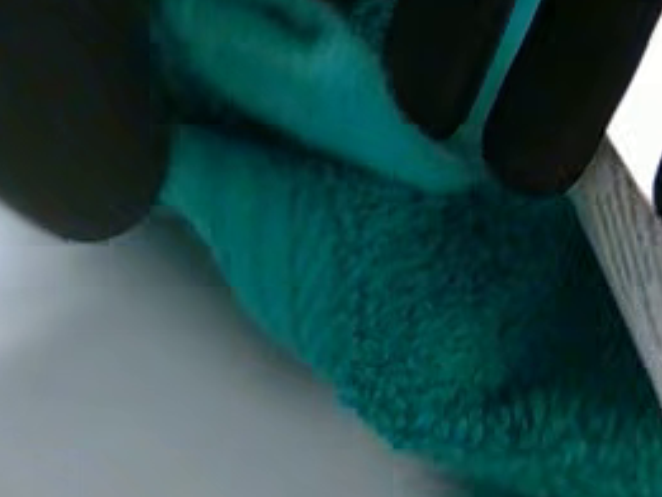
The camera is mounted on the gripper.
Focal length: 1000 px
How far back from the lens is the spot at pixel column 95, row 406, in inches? 5.7 in
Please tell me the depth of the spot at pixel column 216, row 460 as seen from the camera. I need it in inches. 5.8 in
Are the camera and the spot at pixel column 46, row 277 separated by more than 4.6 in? yes
